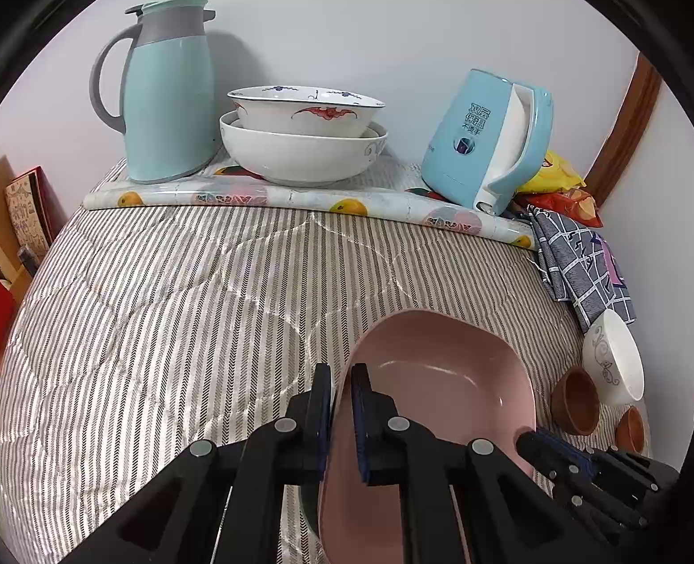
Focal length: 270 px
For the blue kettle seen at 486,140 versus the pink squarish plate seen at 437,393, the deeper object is the blue kettle.
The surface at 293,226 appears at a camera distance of 26.1 centimetres.
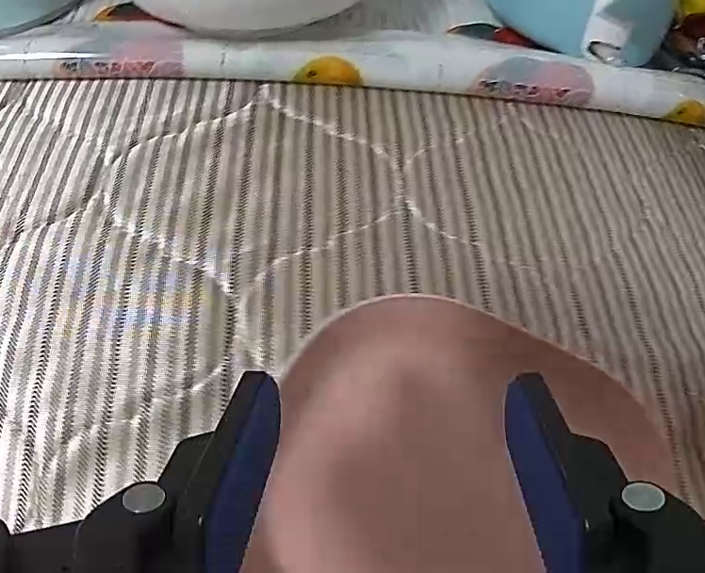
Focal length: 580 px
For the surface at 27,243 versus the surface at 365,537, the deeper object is the surface at 27,243.
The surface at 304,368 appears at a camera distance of 18.7 centimetres.
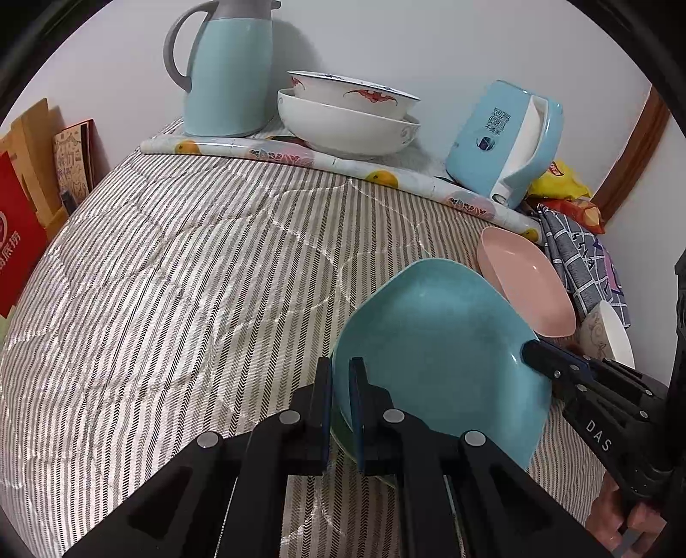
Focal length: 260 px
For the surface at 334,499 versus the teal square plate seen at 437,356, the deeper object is the teal square plate seen at 437,356.
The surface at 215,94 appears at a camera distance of 23.5 centimetres.
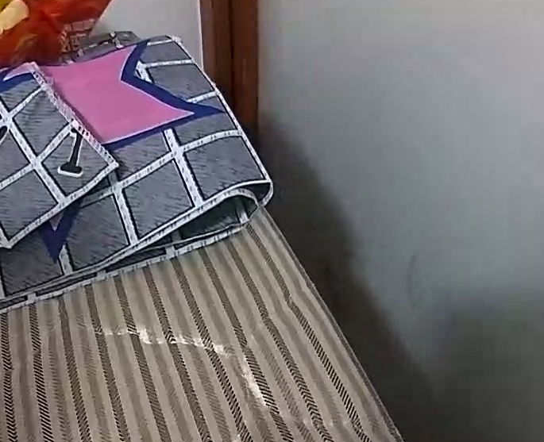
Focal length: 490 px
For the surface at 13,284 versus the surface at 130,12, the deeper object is the surface at 130,12.
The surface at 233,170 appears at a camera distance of 25.3 centimetres.
